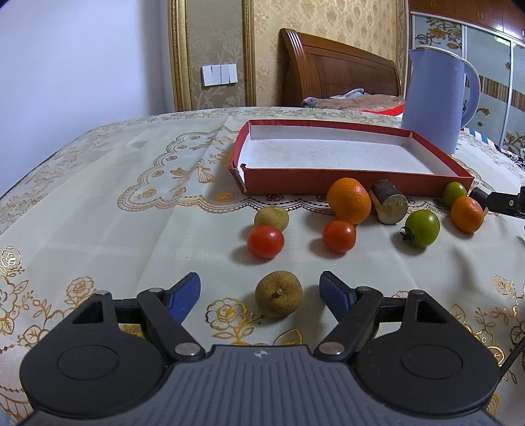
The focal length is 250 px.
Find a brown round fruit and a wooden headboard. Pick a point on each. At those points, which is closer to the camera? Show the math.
Brown round fruit: at (279, 297), depth ≈ 13.5 cm
Wooden headboard: at (338, 72), depth ≈ 135.6 cm
Comparison: 13.5 < 135.6
Closer to the camera: brown round fruit
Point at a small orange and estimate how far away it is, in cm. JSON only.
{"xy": [468, 213], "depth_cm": 19.3}
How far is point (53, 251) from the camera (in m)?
0.188
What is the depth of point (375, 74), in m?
1.714
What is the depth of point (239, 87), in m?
1.017
